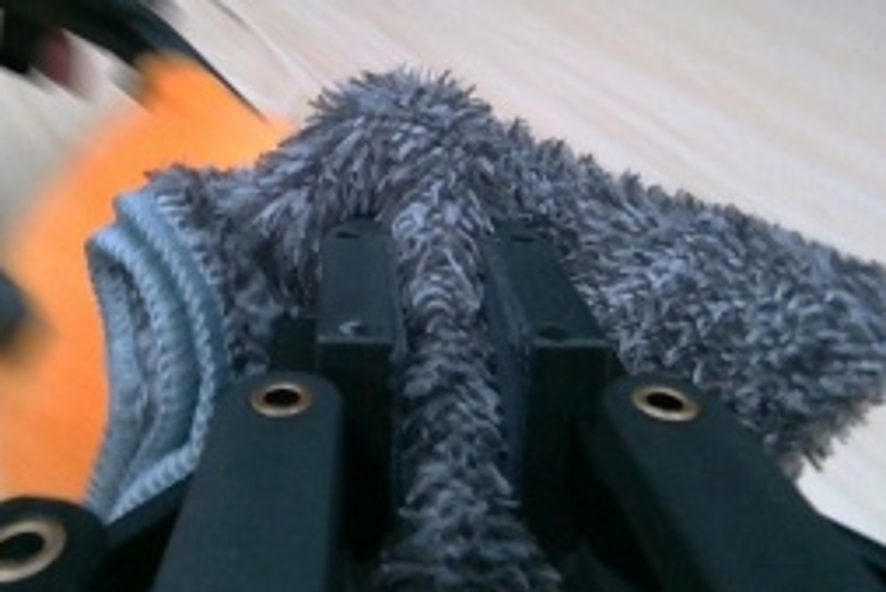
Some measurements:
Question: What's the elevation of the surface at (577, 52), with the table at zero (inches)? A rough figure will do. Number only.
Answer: 0

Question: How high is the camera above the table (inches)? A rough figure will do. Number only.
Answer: 8

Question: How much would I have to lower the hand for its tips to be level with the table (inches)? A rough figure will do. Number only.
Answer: 5

